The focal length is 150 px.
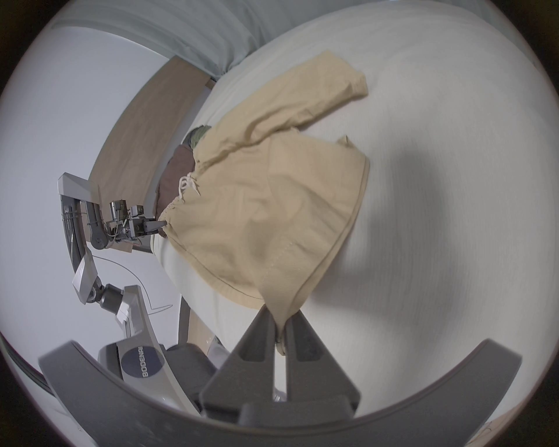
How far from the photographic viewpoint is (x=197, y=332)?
0.95 metres

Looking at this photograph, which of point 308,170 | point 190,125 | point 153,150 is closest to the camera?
point 308,170

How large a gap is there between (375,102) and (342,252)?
18.7cm

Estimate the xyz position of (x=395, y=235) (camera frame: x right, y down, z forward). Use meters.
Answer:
(0.097, 0.009, 0.106)

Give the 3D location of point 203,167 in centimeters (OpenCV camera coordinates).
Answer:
(-17.7, -13.2, 32.0)

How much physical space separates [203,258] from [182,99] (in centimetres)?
128.2

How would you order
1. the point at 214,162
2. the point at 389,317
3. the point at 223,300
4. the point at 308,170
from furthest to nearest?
1. the point at 214,162
2. the point at 223,300
3. the point at 308,170
4. the point at 389,317

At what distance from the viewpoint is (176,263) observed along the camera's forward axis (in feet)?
1.24

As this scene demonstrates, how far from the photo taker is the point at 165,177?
487mm

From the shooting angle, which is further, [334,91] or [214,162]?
[214,162]

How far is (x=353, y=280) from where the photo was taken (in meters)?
0.12

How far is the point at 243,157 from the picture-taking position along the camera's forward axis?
245mm

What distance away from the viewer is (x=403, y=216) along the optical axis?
0.10 metres

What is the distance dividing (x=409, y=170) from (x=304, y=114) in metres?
0.15

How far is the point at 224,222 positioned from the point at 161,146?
3.306 ft

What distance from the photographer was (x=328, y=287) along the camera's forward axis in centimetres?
13.1

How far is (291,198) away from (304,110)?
0.14m

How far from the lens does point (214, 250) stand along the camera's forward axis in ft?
0.73

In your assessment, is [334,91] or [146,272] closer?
[334,91]

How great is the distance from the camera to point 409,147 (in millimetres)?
107

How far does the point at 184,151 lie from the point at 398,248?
68.7cm

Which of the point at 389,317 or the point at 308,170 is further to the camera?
the point at 308,170

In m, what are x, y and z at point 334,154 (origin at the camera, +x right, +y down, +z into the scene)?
(0.054, -0.067, 0.132)
